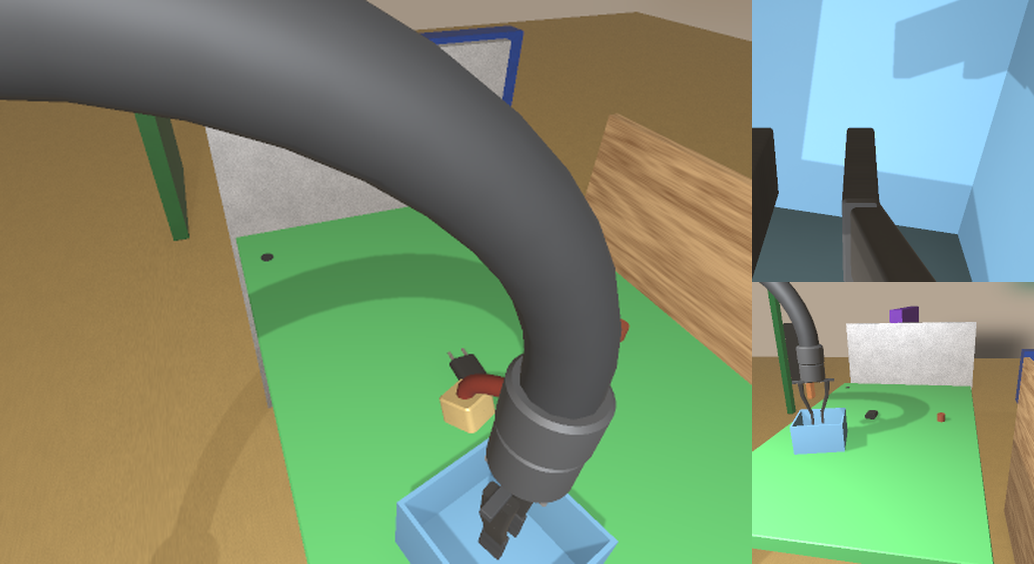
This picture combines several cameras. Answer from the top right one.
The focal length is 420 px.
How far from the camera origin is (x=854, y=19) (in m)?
0.141

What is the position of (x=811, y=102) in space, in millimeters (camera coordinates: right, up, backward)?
(-31, 14, -154)

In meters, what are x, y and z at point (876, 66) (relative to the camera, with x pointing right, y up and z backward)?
(-0.006, 0.027, -0.149)

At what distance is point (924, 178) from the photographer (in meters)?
0.171

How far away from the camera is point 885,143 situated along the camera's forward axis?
0.535ft

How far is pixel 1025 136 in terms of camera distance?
0.132 meters

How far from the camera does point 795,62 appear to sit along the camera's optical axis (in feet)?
0.480

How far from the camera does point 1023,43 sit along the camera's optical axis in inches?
5.59

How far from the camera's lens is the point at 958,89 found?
0.508 feet

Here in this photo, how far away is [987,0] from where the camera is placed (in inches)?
5.55

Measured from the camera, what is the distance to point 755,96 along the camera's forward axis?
0.151 meters

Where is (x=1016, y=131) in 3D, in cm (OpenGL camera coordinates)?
(4.0, 0.4, -13.9)
